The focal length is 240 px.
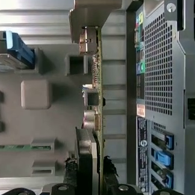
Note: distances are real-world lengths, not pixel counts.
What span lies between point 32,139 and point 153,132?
186 millimetres

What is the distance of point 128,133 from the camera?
1.233ft

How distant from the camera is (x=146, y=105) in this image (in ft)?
1.079

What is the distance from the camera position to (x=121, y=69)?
38.7 centimetres

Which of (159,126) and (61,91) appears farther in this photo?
(61,91)

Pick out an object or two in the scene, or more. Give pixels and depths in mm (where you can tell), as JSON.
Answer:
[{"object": "gpu", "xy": [94, 71]}, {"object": "grey tray", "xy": [59, 144], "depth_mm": 374}]

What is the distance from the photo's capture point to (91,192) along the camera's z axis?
0.441 ft

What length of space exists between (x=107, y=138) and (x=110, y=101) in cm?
6.1

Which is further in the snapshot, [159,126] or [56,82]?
[56,82]

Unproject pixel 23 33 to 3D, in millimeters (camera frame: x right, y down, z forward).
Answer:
(-117, -102, 368)

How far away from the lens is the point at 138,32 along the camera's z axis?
1.164ft

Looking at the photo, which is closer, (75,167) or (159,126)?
(75,167)

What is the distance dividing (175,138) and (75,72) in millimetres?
176

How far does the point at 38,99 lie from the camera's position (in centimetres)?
22.9

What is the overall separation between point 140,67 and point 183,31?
0.120m

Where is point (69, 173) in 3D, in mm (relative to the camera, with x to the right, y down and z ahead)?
(-16, 43, 134)

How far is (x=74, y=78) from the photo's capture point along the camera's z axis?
0.375m

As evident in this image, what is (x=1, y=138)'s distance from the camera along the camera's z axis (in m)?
0.360
